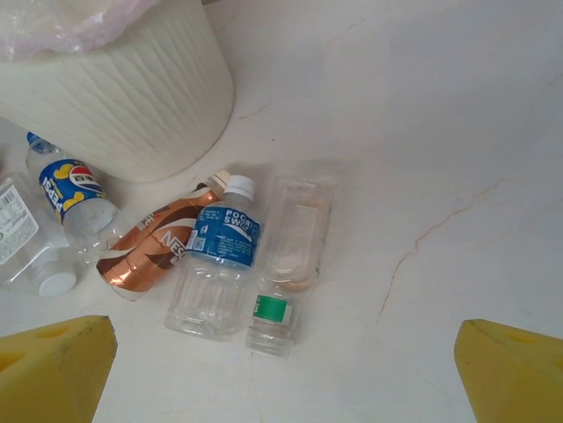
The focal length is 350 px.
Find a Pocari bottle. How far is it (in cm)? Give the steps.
Pixel: (206, 304)
Opposite edges: (198, 335), (244, 177)
Apparent span = √((244 − 198)² + (335 − 177)²) = 165 px
Real span ≈ 15.4 cm
Depth = focal length × real span ÷ apparent span = 350 × 15.4 ÷ 165 = 32.7 cm
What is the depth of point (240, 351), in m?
0.334
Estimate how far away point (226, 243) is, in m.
0.315
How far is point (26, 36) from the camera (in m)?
0.204
